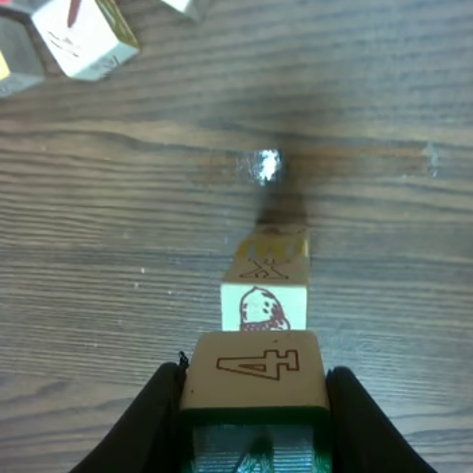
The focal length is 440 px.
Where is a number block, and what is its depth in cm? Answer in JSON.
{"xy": [81, 24], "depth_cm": 19.4}
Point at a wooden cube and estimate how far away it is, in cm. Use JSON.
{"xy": [266, 280], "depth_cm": 15.5}
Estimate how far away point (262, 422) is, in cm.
7.3
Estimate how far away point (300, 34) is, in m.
0.212
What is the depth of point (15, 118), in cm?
24.0
